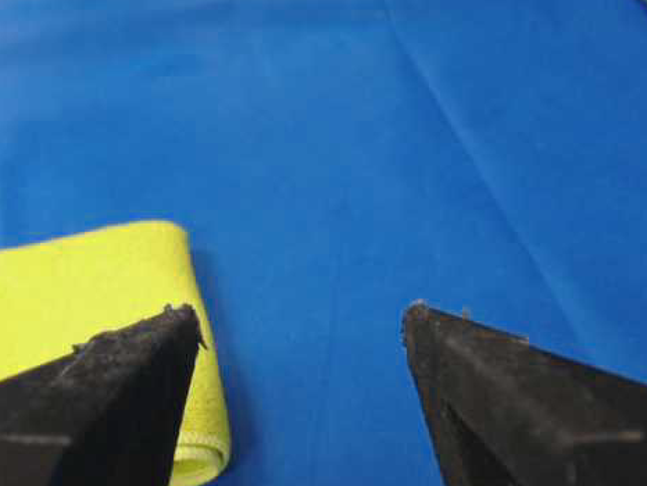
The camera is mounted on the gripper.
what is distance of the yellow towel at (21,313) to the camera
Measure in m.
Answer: 0.388 m
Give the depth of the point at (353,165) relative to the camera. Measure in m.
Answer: 0.490 m
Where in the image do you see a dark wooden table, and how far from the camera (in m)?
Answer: The camera can't see the dark wooden table from here.
